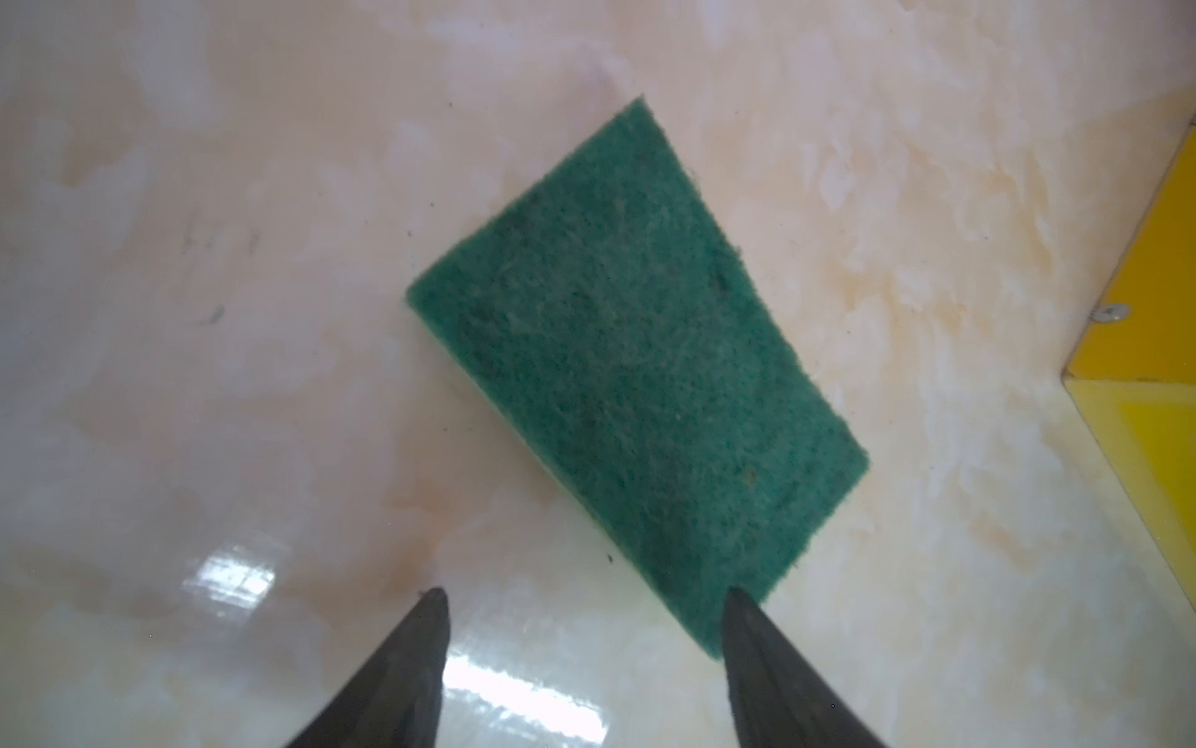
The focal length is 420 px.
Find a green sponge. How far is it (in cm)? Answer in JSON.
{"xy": [595, 310], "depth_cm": 9.4}
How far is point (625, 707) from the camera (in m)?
0.124
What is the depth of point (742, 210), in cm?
13.1
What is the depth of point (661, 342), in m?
0.100
